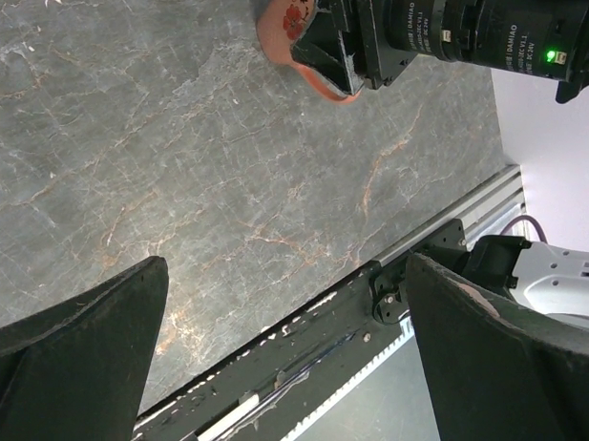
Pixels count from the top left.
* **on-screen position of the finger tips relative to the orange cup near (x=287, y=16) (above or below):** below
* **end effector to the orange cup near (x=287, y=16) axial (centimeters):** 27.4
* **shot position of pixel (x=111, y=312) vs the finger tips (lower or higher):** lower
